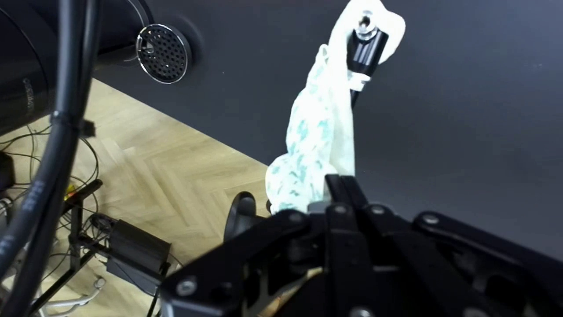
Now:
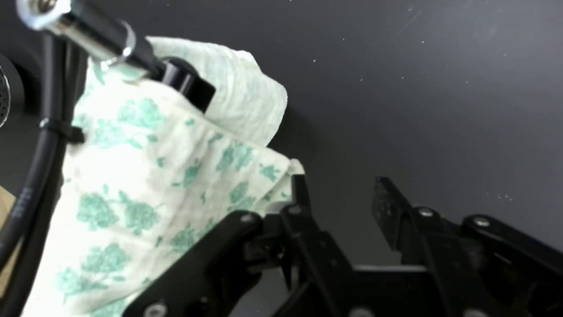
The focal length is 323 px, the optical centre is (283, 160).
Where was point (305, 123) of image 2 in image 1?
hidden
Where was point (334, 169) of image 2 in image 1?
[415, 68]
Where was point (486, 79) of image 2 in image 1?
out of view
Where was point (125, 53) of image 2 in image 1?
[371, 33]
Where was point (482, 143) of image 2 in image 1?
[524, 31]
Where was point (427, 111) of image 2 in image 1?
[483, 14]
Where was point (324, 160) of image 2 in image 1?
[407, 63]
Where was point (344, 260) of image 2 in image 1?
on the gripper
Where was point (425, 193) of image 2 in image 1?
[482, 73]
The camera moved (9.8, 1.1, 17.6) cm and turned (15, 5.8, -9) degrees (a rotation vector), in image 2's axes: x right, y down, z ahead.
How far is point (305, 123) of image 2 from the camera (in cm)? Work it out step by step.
Match in image 1: hidden, so can't triangulate
Depth by eye ≈ 31.4 cm
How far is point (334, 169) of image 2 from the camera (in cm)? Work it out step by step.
Match in image 1: (415, 68)
Lens distortion: small
With the camera's turn undone = (415, 68) rotated by (-15, -5.8, 9) degrees = (380, 174)
Shift in x = 380 − 334 = 46 px
Pixels from centre = 380 − 283 = 97 px
Depth = (focal length × move right − pixels from centre × move ahead) / shift = (323 × 9.8 − 97 × 17.6) / 46 = (3165.4 − 1707.2) / 46 = 1458.2 / 46 = 31.7 cm
